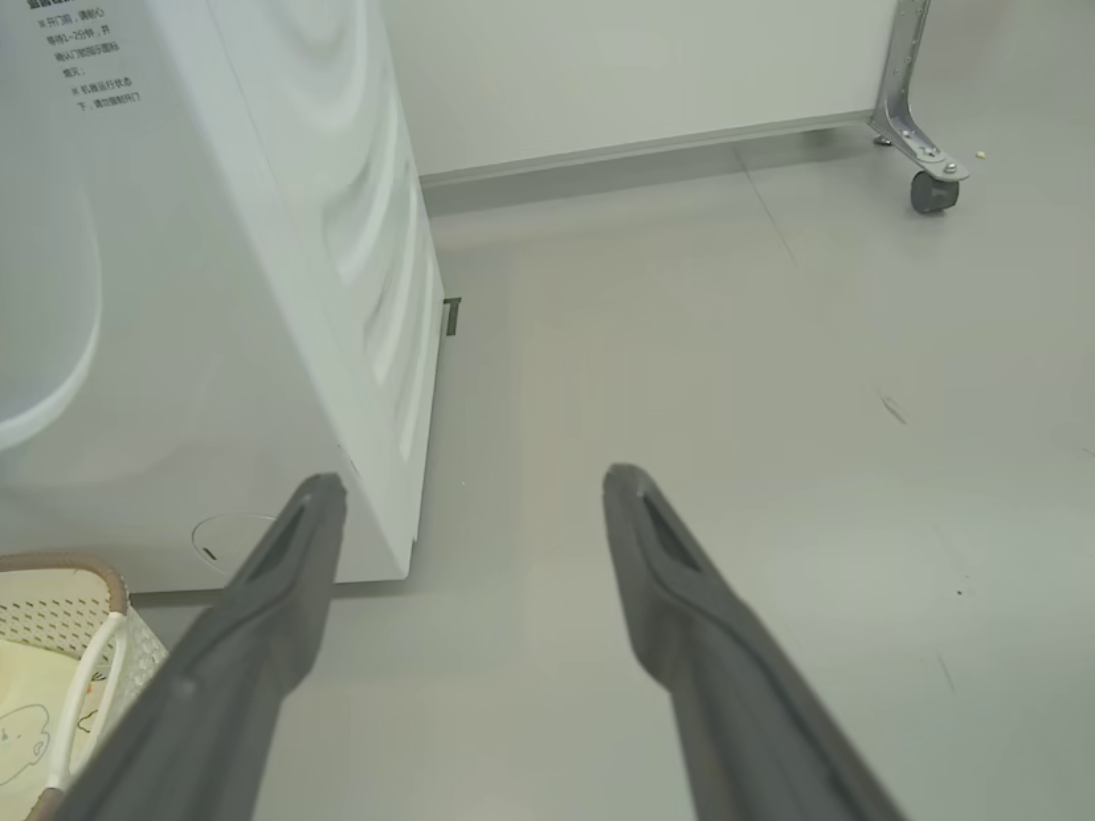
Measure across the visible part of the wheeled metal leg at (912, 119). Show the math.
True size: about 24.6 cm
Opposite edges: (893, 28), (932, 212)
Apparent size = sqrt((932 - 893)^2 + (212 - 28)^2) = 188 px
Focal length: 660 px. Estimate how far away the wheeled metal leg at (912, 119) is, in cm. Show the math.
Depth = focal length * true size / apparent size = 660 * 24.6 / 188 = 86.4 cm
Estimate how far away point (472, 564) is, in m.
0.571
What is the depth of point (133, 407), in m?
0.404
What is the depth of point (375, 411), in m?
0.481
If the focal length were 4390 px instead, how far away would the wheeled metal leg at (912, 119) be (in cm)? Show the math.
Depth = focal length * true size / apparent size = 4390 * 24.6 / 188 = 574.4 cm
